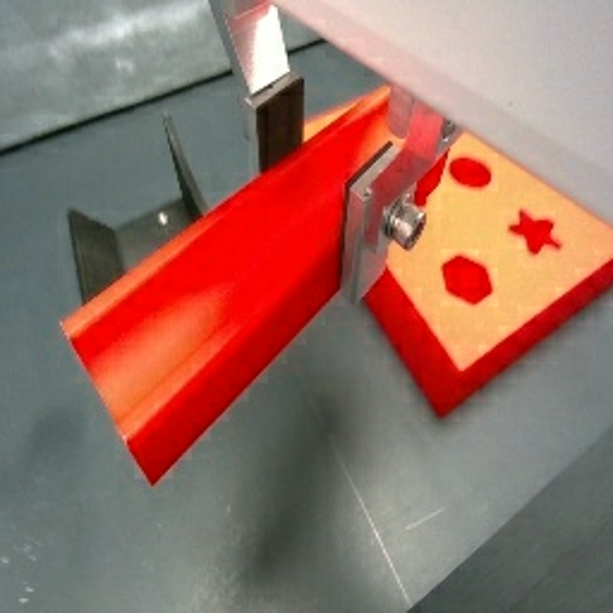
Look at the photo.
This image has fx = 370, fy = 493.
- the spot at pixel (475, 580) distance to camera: 20.2 centimeters
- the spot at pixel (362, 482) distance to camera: 24.5 centimeters
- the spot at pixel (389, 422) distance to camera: 26.4 centimeters
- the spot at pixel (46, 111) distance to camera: 44.0 centimeters
